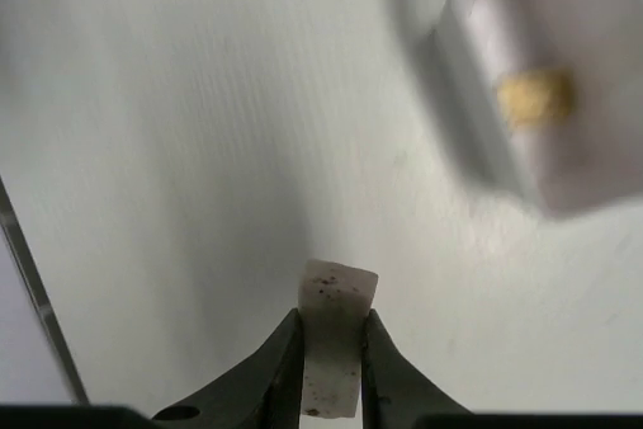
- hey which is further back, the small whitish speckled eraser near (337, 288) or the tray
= tray
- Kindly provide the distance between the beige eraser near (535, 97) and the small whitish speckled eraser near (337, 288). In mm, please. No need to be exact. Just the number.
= 147
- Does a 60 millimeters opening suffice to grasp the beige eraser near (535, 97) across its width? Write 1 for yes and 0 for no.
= 1
